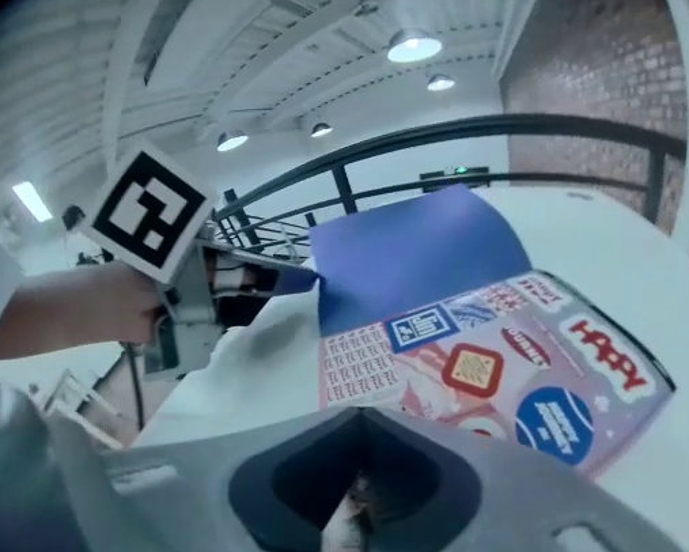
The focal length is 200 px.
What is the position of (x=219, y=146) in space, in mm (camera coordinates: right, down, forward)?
(-1955, -2064, 2788)

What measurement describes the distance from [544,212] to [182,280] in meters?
0.478

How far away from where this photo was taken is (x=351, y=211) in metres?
1.078

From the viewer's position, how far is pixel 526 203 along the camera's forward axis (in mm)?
309

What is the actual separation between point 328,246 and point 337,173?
88.4 cm

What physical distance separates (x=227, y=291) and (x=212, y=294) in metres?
0.012

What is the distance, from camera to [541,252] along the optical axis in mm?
172

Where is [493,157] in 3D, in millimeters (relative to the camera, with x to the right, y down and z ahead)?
(3335, -2856, 3807)

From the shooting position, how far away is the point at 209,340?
0.153 m

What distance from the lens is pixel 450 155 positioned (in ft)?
13.613

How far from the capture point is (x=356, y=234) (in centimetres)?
23.3

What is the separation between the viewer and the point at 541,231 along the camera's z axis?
8.16 inches

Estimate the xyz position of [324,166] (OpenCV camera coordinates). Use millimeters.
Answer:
(-105, -544, 984)

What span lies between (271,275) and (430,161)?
17.668 feet

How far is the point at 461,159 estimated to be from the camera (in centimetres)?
411.4

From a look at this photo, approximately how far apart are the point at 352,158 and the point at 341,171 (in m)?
0.094

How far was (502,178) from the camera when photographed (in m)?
0.651

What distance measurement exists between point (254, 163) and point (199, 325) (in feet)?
17.674
